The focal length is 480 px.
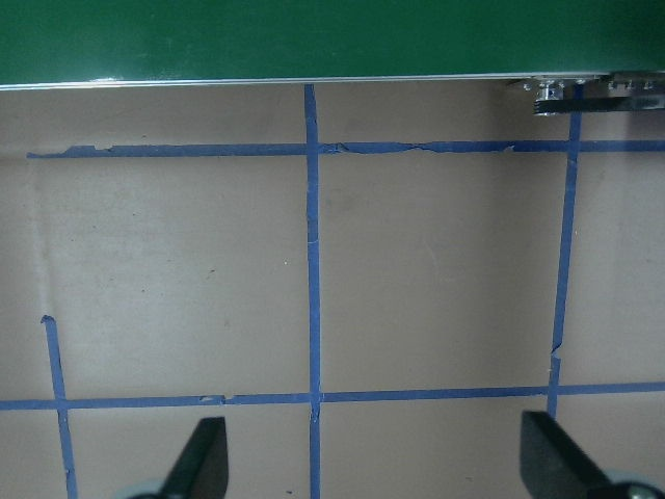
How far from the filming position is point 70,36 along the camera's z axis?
0.343m

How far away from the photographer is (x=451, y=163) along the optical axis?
0.444 meters

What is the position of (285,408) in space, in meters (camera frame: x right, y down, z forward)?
(-0.050, 0.159, 0.485)

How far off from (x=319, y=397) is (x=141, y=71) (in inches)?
13.09

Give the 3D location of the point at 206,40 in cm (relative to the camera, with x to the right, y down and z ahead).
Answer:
(-9.2, -15.0, 34.7)

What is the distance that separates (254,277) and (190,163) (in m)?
0.118

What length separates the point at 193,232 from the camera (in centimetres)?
44.7

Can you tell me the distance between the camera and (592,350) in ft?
1.595

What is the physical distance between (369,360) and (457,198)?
0.179 m

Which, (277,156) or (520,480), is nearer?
(277,156)

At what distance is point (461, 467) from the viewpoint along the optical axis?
1.659ft

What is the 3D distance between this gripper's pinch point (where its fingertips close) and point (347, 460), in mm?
374

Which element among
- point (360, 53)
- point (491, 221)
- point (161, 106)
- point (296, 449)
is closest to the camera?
point (360, 53)

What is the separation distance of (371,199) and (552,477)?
1.120 ft

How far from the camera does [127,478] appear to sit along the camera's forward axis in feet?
1.619

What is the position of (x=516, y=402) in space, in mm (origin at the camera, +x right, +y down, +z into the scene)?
(186, 157, 494)

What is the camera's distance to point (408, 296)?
0.467 metres

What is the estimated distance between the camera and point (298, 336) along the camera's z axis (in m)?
0.471

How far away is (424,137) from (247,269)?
204 mm

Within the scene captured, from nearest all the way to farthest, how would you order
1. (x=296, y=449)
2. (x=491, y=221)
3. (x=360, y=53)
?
(x=360, y=53), (x=491, y=221), (x=296, y=449)

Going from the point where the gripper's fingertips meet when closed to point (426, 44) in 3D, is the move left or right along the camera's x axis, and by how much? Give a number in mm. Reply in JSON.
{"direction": "right", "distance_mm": 55}

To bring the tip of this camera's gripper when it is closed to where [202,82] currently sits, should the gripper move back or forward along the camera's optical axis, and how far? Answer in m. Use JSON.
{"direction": "forward", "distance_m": 0.191}

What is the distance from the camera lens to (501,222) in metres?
0.457

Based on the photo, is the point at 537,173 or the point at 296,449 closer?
the point at 537,173

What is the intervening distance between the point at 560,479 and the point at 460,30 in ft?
1.049

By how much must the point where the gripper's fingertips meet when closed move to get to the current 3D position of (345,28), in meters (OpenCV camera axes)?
(-0.004, -0.217, 0.189)
